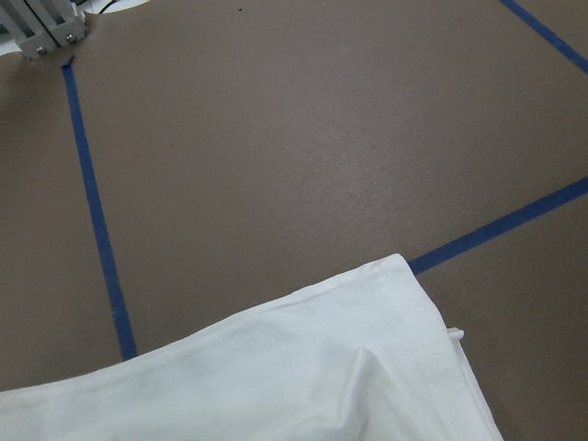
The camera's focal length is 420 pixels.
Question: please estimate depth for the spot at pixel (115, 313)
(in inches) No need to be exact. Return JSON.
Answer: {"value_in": 11}

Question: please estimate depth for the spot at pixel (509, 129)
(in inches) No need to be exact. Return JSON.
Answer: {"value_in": 12}

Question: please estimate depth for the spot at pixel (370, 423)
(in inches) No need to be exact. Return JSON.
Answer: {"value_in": 9}

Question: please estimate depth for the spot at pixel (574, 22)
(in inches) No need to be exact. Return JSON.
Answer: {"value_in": 14}

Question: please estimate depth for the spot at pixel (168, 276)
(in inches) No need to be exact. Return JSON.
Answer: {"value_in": 12}

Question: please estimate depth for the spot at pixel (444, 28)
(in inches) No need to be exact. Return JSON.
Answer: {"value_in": 15}

